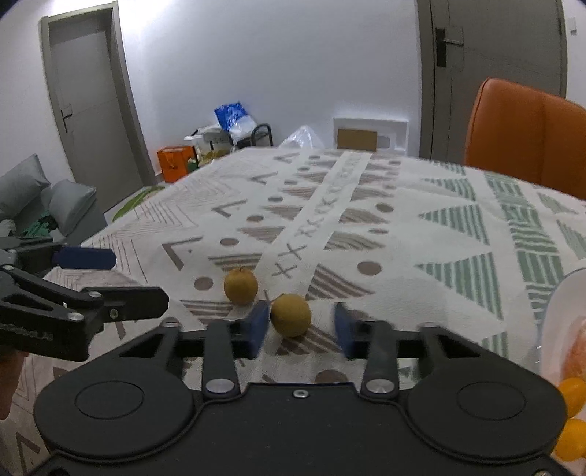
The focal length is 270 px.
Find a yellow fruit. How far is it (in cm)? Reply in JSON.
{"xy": [289, 309], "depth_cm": 16.4}
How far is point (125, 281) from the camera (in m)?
0.22
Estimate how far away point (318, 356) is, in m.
0.15
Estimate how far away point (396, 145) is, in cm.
146.9
